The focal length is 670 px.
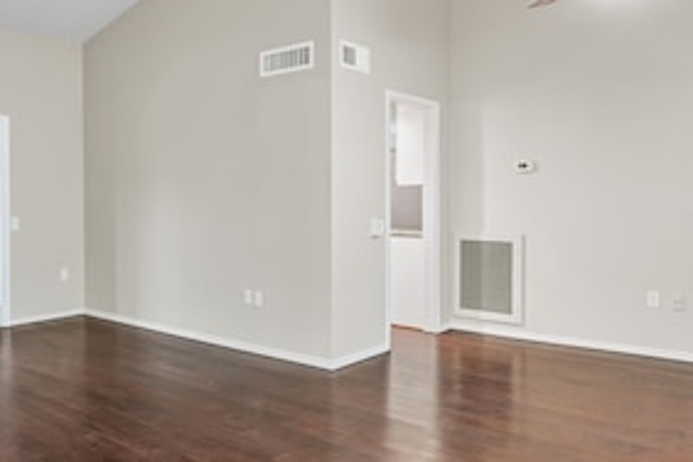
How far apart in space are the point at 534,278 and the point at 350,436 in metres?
3.06

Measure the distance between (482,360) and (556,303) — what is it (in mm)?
1025

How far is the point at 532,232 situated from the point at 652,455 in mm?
2738

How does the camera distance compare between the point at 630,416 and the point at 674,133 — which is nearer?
the point at 630,416

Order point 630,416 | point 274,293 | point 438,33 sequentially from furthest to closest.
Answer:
point 438,33
point 274,293
point 630,416

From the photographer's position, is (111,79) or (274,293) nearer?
(274,293)

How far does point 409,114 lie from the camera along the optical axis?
680 cm

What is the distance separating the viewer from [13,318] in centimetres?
615

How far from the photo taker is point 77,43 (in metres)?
6.63

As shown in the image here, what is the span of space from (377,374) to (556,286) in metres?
2.03

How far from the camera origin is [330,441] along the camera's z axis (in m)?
3.66

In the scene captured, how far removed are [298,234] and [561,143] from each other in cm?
246

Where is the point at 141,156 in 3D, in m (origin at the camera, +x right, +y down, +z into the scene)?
(-2.01, -0.73, 6.20)

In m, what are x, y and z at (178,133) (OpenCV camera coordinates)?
(-1.56, -0.89, 5.90)

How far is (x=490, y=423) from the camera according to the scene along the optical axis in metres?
4.09

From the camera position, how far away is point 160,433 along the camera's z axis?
11.8 feet

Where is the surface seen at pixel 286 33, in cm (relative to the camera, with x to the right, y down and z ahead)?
(-50, -153, 512)

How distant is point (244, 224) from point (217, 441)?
2280mm

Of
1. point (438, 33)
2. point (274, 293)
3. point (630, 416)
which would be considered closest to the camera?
point (630, 416)

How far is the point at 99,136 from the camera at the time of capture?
657cm

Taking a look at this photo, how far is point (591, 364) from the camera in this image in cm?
554

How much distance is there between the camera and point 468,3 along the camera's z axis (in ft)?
21.0
